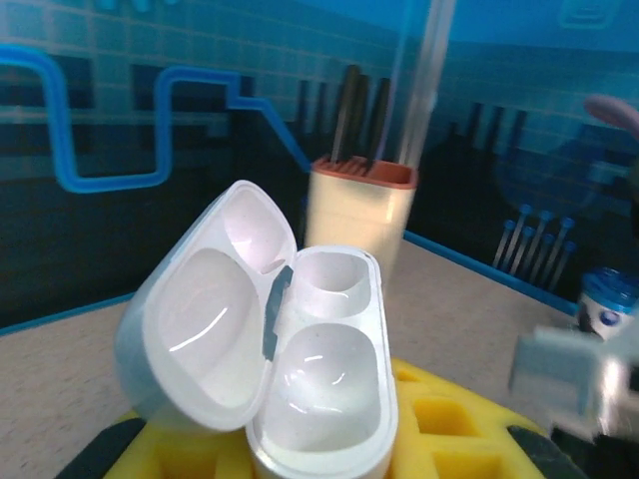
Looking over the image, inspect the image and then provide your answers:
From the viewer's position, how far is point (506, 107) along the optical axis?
72.2 cm

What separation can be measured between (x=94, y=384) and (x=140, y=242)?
0.210 m

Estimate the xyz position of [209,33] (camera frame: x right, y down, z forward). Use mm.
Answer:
(-142, -265, 498)

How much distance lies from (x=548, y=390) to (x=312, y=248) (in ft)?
0.345

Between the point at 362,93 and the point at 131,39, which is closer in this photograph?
the point at 131,39

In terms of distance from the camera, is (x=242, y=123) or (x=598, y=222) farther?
(x=598, y=222)

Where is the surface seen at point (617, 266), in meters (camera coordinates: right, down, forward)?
(0.499, 0.047, 0.644)

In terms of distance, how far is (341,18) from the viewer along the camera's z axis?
0.635 metres

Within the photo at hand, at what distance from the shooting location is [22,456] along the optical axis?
307 mm

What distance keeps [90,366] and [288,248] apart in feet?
1.342

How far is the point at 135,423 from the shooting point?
6.2 cm

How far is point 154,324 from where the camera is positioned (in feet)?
0.161

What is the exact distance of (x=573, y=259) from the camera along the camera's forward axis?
689mm

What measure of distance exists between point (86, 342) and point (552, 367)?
45.8cm

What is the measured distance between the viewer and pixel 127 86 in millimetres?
454

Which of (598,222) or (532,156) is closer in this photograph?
(598,222)

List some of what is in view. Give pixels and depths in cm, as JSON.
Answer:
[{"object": "charging case", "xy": [321, 394], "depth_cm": 6.1}]

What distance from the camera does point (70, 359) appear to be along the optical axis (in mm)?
406
